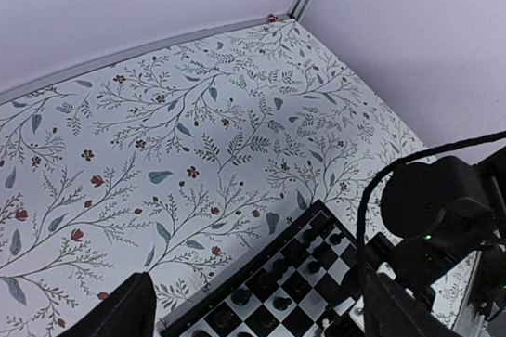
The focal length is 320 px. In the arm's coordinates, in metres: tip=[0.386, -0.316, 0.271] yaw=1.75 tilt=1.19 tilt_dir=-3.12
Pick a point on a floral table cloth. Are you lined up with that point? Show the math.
Floral table cloth: pixel (162, 162)
Where the gripper would land if lowered vertically: (168, 330)
Error right in the image ≈ -0.034 m
Error up in the image ≈ 0.209 m
Image right, in the arm's axes = (cos(yaw), sin(yaw)) = (cos(1.75), sin(1.75)) = (-0.178, 0.984)
Image up, in the arm's axes = (-sin(yaw), cos(yaw)) = (-0.984, -0.178)
Move = error right · image right + error up · image up = -0.034 · (-0.178, 0.984) + 0.209 · (-0.984, -0.178) = (-0.200, -0.071) m
Target = tip + move = (0.386, -0.316) + (-0.200, -0.071) = (0.186, -0.387) m
Distance to move = √((-0.200)² + (-0.071)²) = 0.212 m
Lined up (within 0.02 m)? 0.212 ≥ 0.02, so no
